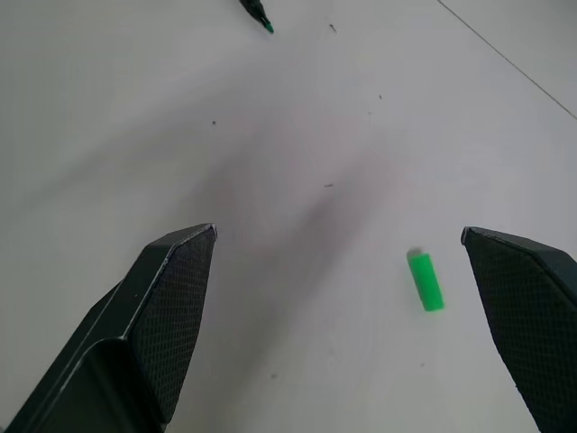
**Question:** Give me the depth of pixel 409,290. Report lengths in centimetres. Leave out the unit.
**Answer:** 20.7

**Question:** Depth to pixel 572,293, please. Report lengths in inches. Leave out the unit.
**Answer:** 2.4

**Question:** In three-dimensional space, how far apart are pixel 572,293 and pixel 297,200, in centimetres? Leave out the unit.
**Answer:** 16.0

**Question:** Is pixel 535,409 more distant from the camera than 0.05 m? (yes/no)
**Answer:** yes

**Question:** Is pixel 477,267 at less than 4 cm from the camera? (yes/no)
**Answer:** no

